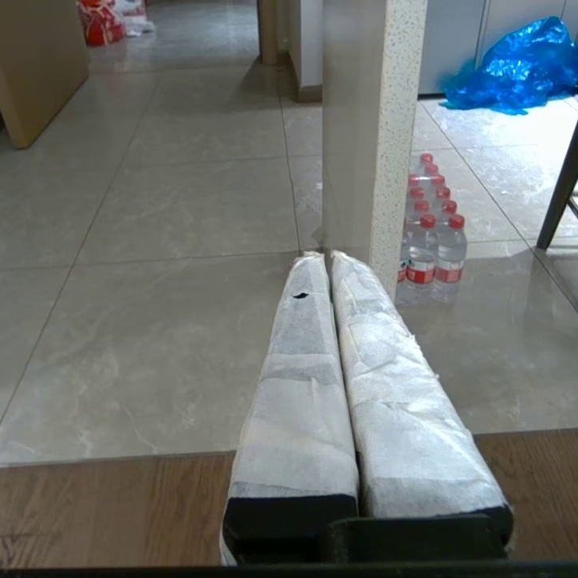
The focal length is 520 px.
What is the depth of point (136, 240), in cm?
149.1
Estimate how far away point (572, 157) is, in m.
1.194
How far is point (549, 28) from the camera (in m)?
2.160
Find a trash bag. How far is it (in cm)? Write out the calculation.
Location: (532, 69)
Edge pixels: (448, 107), (576, 45)
Apparent span = √((576 - 448)² + (107 - 45)²) = 142 px
Real span ≈ 57.4 cm
Distance from the camera = focal length × real span / apparent span = 520 × 57.4 / 142 = 210.2 cm
